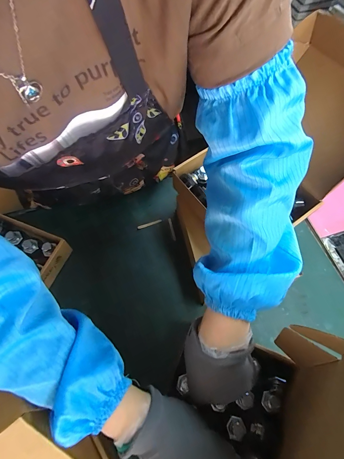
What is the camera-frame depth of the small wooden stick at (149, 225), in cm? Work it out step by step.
Opposite edges: (137, 228), (162, 220)
Actual size parallel to the image plane ≈ 5.6 cm
Apparent size = √((162 − 137)² + (228 − 220)²) = 26 px
Focal length ≈ 240 px
Depth = focal length × actual size ÷ apparent size = 240 × 5.6 ÷ 26 = 51.7 cm
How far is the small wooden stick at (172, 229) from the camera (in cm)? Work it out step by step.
Opposite edges: (169, 218), (174, 241)
Actual size parallel to the image plane ≈ 4.9 cm
Apparent size = √((174 − 169)² + (241 − 218)²) = 24 px
Depth = focal length × actual size ÷ apparent size = 240 × 4.9 ÷ 24 = 49.0 cm
